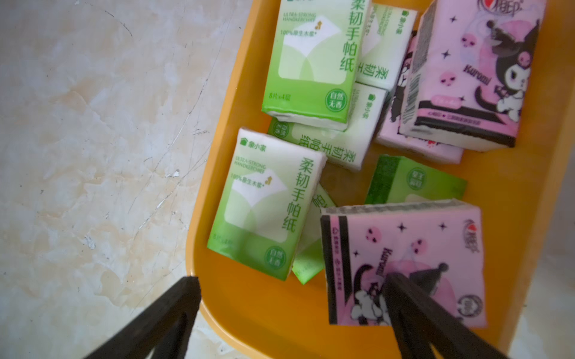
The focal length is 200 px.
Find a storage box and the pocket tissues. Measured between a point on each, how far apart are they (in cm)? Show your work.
Storage box: at (264, 310), depth ≈ 13.1 cm
Pocket tissues: at (267, 202), depth ≈ 12.0 cm
Difference in the image plane ≈ 6.7 cm
Depth difference = 13.1 − 12.0 = 1.1 cm
Distance = √(difference in the image plane² + depth difference²) = √(6.7² + 1.1²) = 6.8 cm
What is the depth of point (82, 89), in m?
0.224
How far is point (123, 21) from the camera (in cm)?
21.9
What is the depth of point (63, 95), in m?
0.227
